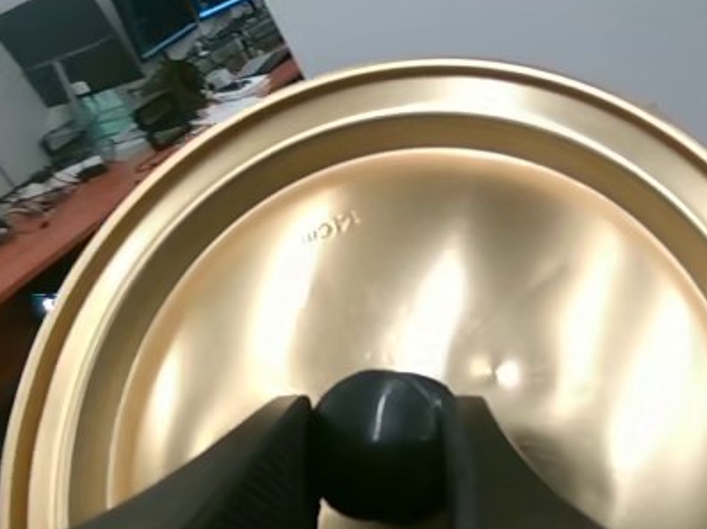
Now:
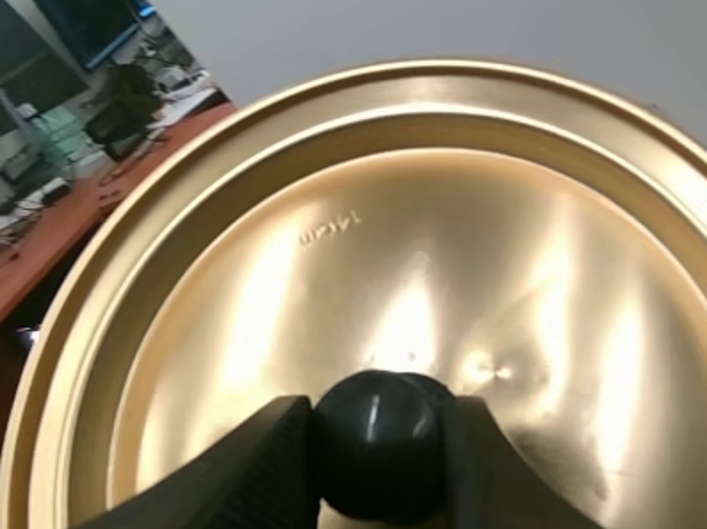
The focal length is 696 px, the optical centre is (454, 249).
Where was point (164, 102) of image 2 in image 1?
[210, 102]
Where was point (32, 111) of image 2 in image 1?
[85, 89]
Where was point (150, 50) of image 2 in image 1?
[203, 50]
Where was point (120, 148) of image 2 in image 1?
[162, 138]
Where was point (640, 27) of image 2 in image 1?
[701, 127]
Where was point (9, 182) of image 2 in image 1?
[49, 152]
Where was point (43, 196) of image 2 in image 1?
[80, 171]
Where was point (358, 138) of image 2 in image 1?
moved
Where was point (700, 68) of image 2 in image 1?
out of view
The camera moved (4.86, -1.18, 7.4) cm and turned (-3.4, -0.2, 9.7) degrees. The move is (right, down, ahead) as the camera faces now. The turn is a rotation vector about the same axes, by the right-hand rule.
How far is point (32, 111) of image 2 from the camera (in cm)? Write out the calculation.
Same point in image 1: (85, 89)
Lens distortion: small
Corrected for the turn = (85, 89) rotated by (3.4, 0.2, -9.7) degrees = (58, 111)
Shift in x = 58 − 32 = 26 px
Pixels from centre = 58 − 454 = -396 px
Depth = (focal length × move right − pixels from centre × move ahead) / shift = (696 × 4.86 − (-396) × 7.4) / 26 = (3382.56 − (-2930.4)) / 26 = 6312.96 / 26 = 242.8 cm
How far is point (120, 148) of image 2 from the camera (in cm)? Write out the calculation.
Same point in image 1: (162, 138)
Lens distortion: small
Corrected for the turn = (162, 138) rotated by (3.4, 0.2, -9.7) degrees = (144, 147)
Shift in x = 144 − 120 = 24 px
Pixels from centre = 144 − 454 = -310 px
Depth = (focal length × move right − pixels from centre × move ahead) / shift = (696 × 4.86 − (-310) × 7.4) / 24 = (3382.56 − (-2294)) / 24 = 5676.56 / 24 = 236.5 cm
